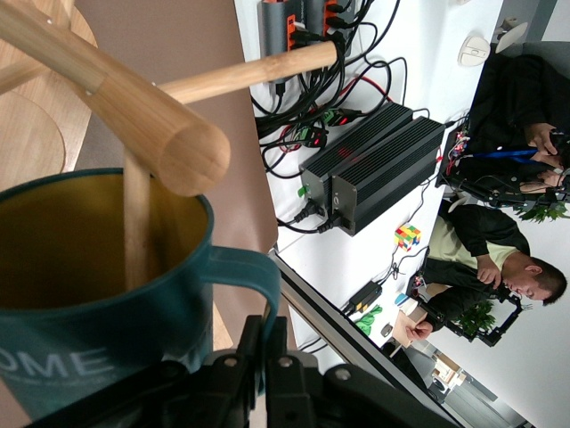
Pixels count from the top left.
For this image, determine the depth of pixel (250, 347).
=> 131 millimeters.
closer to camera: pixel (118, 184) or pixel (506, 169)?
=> Pixel (118, 184).
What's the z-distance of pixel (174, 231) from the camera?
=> 153 millimeters.
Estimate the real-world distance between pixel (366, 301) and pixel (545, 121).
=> 1027 millimeters.
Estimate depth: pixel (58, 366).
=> 98 millimeters.
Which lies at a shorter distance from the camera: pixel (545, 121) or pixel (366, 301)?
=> Pixel (366, 301).
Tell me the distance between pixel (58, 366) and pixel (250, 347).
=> 62 millimeters.
